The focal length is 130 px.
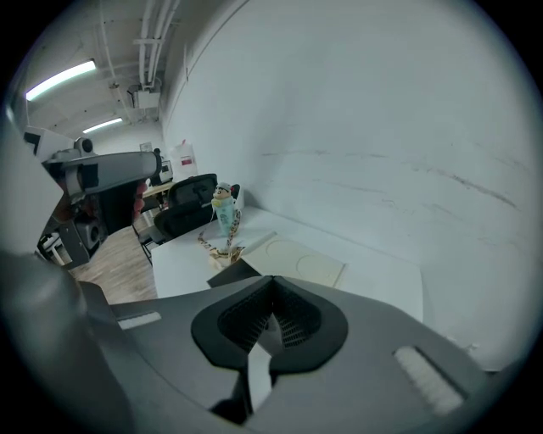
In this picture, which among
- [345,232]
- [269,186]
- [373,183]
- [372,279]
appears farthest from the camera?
[269,186]

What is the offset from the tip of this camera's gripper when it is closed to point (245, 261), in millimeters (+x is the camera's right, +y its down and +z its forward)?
(-63, 68, 207)

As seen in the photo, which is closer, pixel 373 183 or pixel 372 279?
pixel 372 279

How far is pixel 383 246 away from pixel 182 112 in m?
2.448

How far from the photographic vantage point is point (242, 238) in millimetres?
517

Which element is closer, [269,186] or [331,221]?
[331,221]

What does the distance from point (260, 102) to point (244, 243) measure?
63.1 cm

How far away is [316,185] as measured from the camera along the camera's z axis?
463mm

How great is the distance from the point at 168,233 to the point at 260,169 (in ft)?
1.853

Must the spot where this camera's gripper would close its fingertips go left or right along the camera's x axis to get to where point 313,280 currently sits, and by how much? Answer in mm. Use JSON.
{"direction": "right", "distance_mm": 92}

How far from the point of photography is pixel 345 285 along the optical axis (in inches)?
11.59

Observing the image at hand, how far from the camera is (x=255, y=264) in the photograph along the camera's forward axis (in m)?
0.297

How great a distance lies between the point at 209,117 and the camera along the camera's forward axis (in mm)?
821

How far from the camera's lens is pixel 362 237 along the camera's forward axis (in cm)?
40.0

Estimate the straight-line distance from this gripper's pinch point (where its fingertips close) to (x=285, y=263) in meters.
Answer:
0.204

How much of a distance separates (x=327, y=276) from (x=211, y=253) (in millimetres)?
371

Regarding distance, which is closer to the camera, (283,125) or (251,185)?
(283,125)

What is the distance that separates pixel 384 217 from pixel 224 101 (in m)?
1.043

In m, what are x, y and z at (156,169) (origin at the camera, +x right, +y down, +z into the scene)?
(-0.111, -0.043, 0.093)

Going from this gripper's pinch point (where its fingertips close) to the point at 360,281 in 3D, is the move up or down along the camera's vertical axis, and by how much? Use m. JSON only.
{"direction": "down", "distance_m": 0.136}

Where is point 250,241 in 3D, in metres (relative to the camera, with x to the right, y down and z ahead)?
(-0.088, 0.107, 0.498)

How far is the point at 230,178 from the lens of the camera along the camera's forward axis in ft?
2.990

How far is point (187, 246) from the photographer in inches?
18.61

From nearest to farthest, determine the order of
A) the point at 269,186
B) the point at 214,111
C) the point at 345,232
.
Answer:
1. the point at 345,232
2. the point at 269,186
3. the point at 214,111

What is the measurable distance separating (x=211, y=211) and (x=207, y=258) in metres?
0.291

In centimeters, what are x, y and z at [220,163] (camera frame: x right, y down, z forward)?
(-42.4, -41.2, 94.6)

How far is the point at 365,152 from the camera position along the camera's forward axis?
12.00 inches
